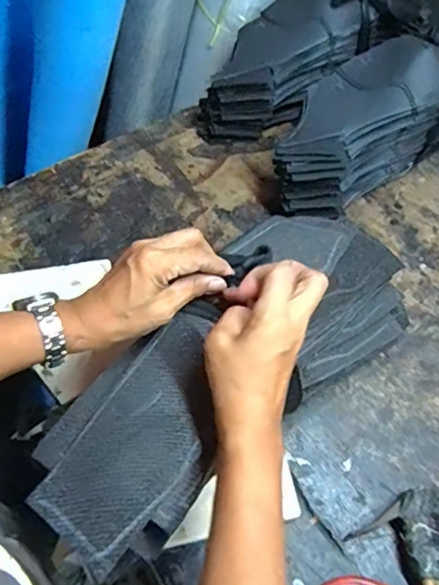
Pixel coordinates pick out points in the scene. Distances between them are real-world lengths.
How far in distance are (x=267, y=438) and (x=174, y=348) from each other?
0.362 feet

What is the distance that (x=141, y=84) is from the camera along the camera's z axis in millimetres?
828

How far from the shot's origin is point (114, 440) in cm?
40.3

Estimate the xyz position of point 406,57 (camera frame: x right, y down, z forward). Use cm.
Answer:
(19.8, -25.0, 58.6)

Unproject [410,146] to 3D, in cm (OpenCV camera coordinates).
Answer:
(23.0, -17.7, 66.6)

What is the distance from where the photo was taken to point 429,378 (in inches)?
23.22

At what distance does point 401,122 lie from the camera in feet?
1.981

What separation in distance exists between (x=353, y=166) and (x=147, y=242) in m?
0.336

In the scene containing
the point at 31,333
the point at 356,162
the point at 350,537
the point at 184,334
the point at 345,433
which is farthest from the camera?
the point at 356,162

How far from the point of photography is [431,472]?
54.0 cm

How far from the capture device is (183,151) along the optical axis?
0.734 metres

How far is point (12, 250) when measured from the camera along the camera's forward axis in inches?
24.97

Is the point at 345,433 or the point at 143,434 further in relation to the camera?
the point at 345,433

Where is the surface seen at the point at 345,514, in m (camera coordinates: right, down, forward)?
(0.117, 0.206, 0.516)

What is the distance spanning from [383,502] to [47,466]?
1.036 feet

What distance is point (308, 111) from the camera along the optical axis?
2.017 ft

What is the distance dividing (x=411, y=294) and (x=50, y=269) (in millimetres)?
412

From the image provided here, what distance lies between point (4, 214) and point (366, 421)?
1.577 ft

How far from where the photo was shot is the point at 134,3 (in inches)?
29.69

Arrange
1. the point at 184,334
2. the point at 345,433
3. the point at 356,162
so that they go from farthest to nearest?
the point at 356,162
the point at 345,433
the point at 184,334

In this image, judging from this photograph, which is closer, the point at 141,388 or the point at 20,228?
the point at 141,388

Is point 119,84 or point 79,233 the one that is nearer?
point 79,233

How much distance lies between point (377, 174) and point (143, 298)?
0.405 metres
